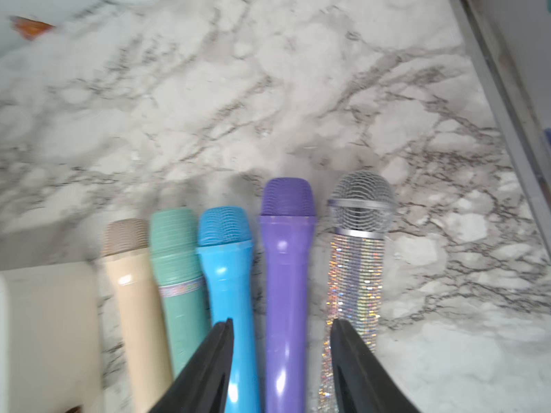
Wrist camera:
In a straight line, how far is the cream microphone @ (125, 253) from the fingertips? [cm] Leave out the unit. 17.2
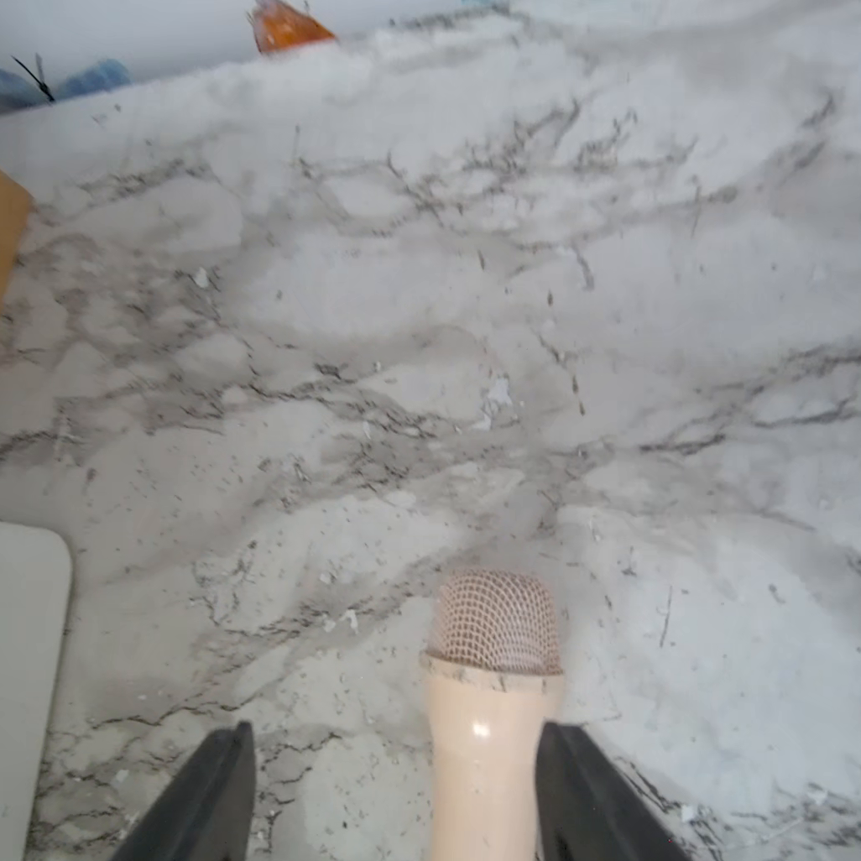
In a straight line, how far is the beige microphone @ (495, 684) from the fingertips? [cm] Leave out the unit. 8.8
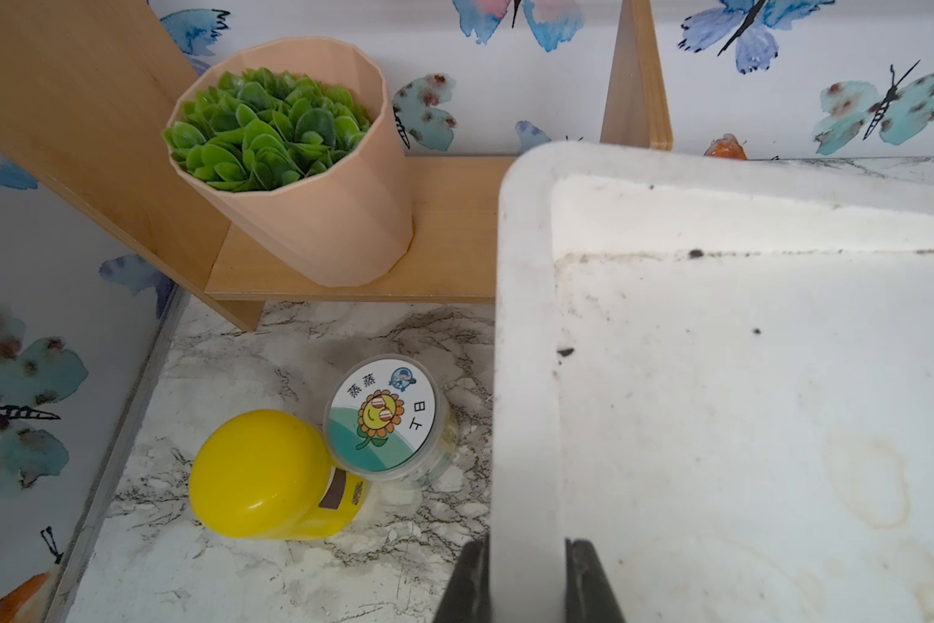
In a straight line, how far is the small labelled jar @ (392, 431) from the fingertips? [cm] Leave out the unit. 20.5
